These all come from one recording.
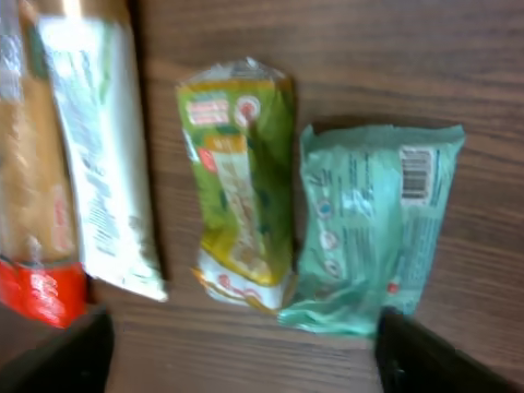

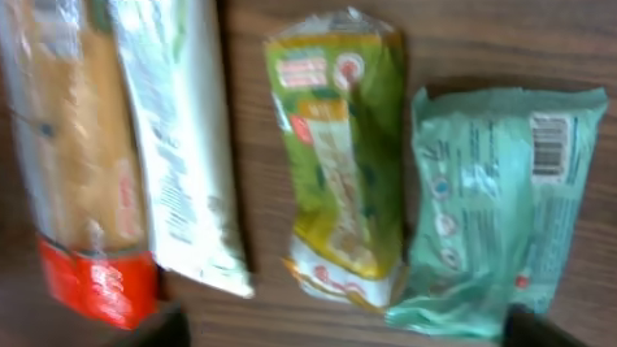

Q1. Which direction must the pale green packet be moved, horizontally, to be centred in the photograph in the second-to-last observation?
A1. Left

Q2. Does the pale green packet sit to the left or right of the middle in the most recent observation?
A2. Right

